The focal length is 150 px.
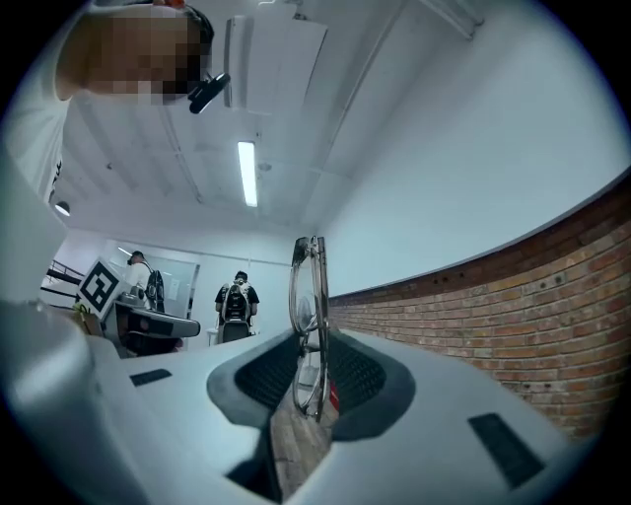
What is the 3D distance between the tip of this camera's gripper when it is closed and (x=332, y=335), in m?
0.02

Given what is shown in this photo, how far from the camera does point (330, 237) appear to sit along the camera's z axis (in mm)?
2580

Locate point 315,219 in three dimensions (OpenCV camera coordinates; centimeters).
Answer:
(-1.3, -77.0, 317.6)

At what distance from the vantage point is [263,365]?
0.220 ft

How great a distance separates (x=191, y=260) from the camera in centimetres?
253.4

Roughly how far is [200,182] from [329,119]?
2.62 metres

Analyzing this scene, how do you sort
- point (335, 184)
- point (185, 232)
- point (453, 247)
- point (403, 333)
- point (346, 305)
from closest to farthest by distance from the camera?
point (453, 247) → point (403, 333) → point (346, 305) → point (335, 184) → point (185, 232)

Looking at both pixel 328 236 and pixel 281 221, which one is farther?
pixel 281 221

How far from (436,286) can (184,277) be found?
12.464 feet

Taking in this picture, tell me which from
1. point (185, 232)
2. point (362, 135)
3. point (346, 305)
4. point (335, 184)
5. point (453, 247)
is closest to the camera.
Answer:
point (453, 247)

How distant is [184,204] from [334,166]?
3.49 meters

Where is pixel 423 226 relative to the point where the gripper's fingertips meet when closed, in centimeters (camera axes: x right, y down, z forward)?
(73.7, -24.7, 76.5)

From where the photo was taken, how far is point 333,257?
7.739 ft

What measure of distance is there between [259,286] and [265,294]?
0.629 ft

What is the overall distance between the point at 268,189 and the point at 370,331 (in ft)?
8.73

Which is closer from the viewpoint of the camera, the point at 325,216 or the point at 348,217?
the point at 348,217

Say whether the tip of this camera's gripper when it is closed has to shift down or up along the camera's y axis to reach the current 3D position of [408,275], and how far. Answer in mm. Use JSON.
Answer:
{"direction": "down", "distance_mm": 94}

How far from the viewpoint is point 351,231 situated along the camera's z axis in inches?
74.58

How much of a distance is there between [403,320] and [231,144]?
9.867 feet

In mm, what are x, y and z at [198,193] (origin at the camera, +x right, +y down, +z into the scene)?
(-2532, -1326, 2609)

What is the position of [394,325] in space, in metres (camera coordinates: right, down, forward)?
(0.687, 0.616, 1.133)

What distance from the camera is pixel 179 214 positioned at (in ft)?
8.79

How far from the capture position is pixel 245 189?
2048mm

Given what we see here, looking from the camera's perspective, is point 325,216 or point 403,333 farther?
point 325,216

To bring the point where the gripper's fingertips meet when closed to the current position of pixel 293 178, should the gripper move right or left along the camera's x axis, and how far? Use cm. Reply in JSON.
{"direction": "left", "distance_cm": 35.2}

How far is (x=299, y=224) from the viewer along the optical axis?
3.40 metres

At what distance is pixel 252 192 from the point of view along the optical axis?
2.10 metres
